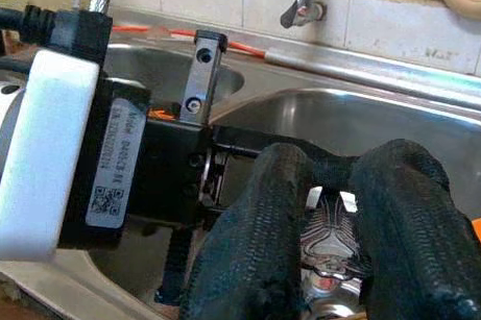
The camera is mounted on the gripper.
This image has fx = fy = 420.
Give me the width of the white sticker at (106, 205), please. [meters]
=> 0.010 m
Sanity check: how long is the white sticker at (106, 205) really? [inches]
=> Around 1.5 in long.
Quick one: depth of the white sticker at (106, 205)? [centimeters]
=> It's roughly 12.9 cm from the lens.
